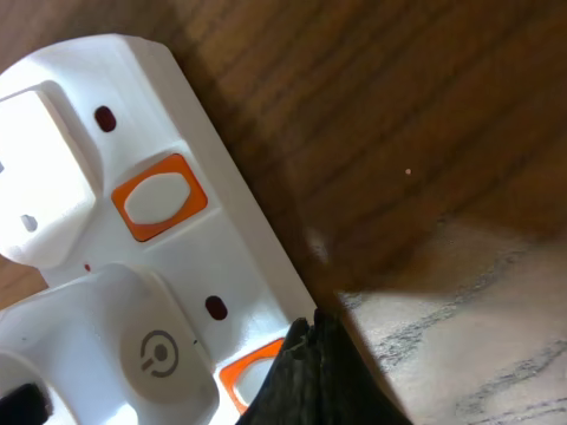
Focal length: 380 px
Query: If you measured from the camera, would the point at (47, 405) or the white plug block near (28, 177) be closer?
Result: point at (47, 405)
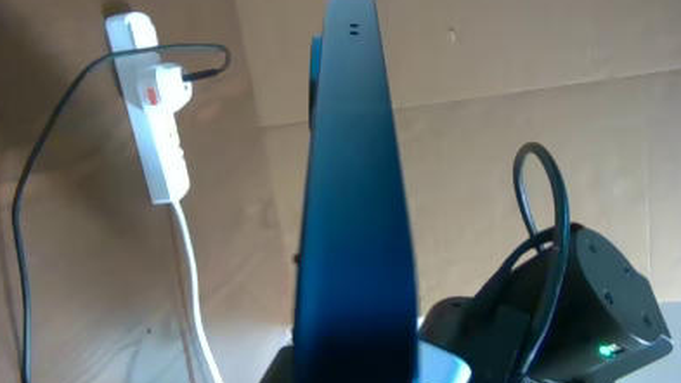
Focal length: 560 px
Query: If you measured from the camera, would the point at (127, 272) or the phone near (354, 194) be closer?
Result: phone near (354, 194)
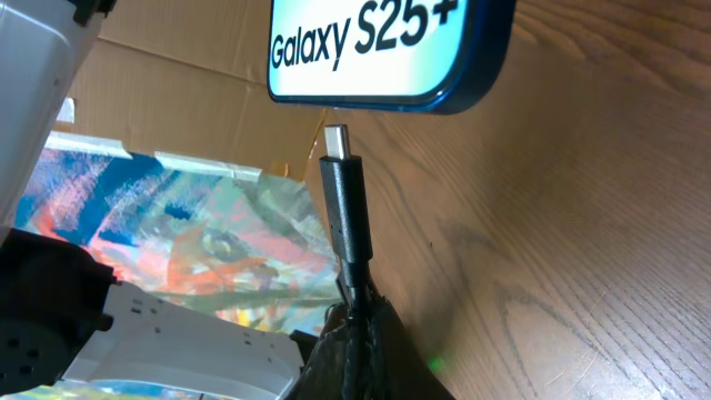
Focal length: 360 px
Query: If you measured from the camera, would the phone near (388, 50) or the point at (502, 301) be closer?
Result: phone near (388, 50)
